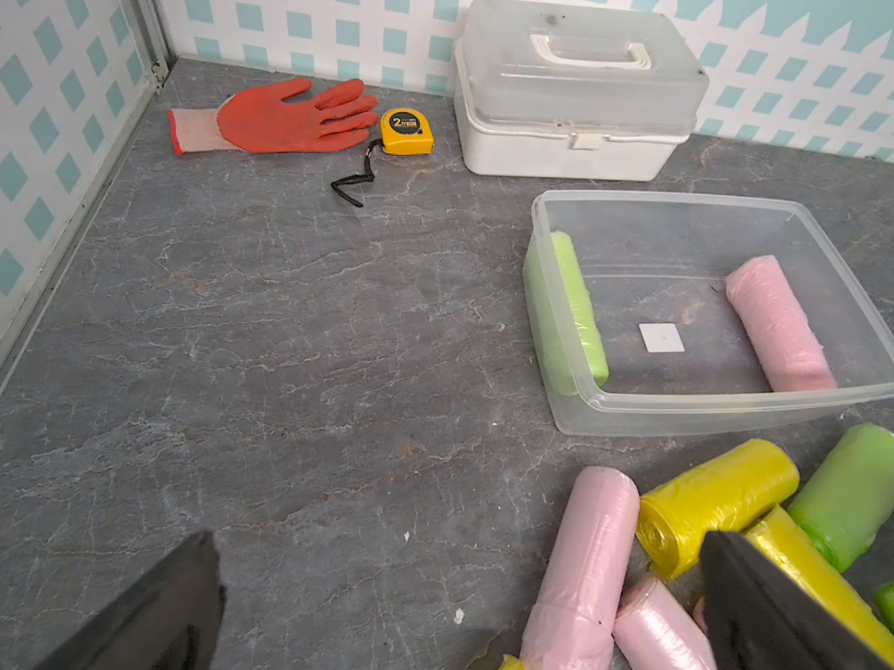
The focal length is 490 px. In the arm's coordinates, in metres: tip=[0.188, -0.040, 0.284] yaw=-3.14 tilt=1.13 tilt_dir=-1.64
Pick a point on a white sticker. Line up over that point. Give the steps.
White sticker: at (658, 334)
Where the gripper would land: (388, 649)
Error right in the image ≈ 0.246 m
Error up in the image ≈ 0.243 m
Image right, in the arm's axes = (cos(yaw), sin(yaw)) = (cos(-3.14), sin(-3.14)) = (-1.000, -0.002)
Image up, in the arm's axes = (-sin(yaw), cos(yaw)) = (0.002, -1.000)
Move = error right × image right + error up × image up = 0.246 × (-1.000, -0.002) + 0.243 × (0.002, -1.000) = (-0.246, -0.243) m
Target = tip + move = (0.188, -0.040) + (-0.246, -0.243) = (-0.058, -0.283) m
Distance to move = √((-0.246)² + (-0.243)²) = 0.346 m
Already lined up (within 0.02 m)? 0.346 ≥ 0.02, so no
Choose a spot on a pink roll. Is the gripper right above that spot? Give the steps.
Pink roll: at (566, 645)
Where the gripper would land: (388, 649)
Error right in the image ≈ 0.102 m
Error up in the image ≈ 0.000 m
Image right, in the arm's axes = (cos(yaw), sin(yaw)) = (cos(-3.14), sin(-3.14)) = (-1.000, -0.002)
Image up, in the arm's axes = (-sin(yaw), cos(yaw)) = (0.002, -1.000)
Move = error right × image right + error up × image up = 0.102 × (-1.000, -0.002) + 0.000 × (0.002, -1.000) = (-0.102, 0.000) m
Target = tip + move = (0.188, -0.040) + (-0.102, 0.000) = (0.086, -0.040) m
Distance to move = √((-0.102)² + 0.000²) = 0.102 m
Lined up (within 0.02 m)? 0.102 ≥ 0.02, so no
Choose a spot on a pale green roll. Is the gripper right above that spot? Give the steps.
Pale green roll: at (856, 489)
Where the gripper would land: (388, 649)
Error right in the image ≈ 0.360 m
Error up in the image ≈ 0.097 m
Image right, in the arm's axes = (cos(yaw), sin(yaw)) = (cos(-3.14), sin(-3.14)) = (-1.000, -0.002)
Image up, in the arm's axes = (-sin(yaw), cos(yaw)) = (0.002, -1.000)
Move = error right × image right + error up × image up = 0.360 × (-1.000, -0.002) + 0.097 × (0.002, -1.000) = (-0.360, -0.098) m
Target = tip + move = (0.188, -0.040) + (-0.360, -0.098) = (-0.172, -0.138) m
Distance to move = √((-0.360)² + (-0.098)²) = 0.373 m
Lined up (within 0.02 m)? 0.373 ≥ 0.02, so no
